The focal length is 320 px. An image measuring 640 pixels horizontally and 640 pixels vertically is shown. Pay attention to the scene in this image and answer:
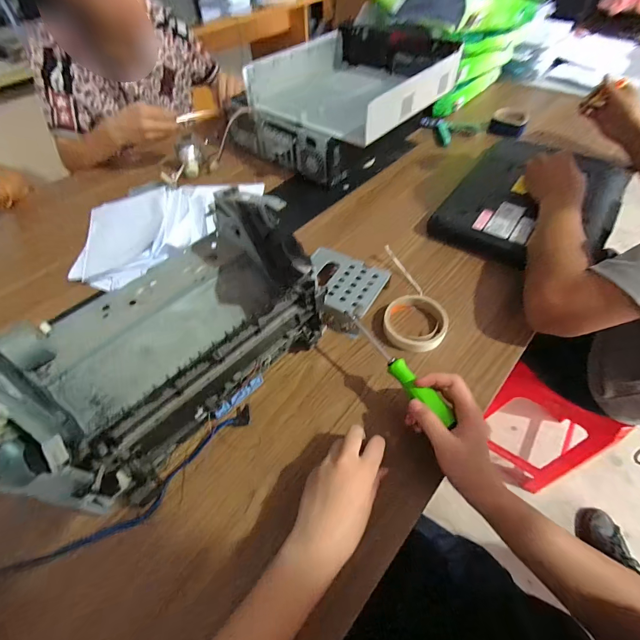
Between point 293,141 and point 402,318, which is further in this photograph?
point 293,141

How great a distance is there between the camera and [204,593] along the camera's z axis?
1.014 ft

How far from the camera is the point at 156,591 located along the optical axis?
1.003 ft

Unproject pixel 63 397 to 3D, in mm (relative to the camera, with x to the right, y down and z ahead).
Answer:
(-273, 83, 343)

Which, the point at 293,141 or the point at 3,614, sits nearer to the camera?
the point at 3,614

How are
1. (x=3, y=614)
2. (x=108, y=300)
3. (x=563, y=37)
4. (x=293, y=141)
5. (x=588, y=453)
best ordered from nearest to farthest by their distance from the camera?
(x=3, y=614)
(x=108, y=300)
(x=293, y=141)
(x=588, y=453)
(x=563, y=37)

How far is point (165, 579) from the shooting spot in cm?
31.0

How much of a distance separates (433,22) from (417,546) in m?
1.06

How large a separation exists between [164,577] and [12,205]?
78.3 centimetres

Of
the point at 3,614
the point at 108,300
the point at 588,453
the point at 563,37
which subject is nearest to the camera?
the point at 3,614

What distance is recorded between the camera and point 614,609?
276 millimetres

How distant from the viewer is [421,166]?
2.472ft

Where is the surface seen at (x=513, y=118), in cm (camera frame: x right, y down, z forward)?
(49.7, -51.7, 82.6)

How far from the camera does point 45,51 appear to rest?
741mm

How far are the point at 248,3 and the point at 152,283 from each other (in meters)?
2.11

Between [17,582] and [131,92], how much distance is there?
105.6cm

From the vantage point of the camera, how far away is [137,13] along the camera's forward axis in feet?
2.26

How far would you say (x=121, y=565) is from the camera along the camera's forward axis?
0.31 meters

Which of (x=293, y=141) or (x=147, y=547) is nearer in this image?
(x=147, y=547)

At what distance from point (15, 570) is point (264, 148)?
802 mm

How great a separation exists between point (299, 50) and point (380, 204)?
45.1 centimetres

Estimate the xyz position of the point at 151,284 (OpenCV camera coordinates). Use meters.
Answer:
(-0.227, -0.048, 0.434)

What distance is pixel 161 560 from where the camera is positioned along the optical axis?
1.043 feet
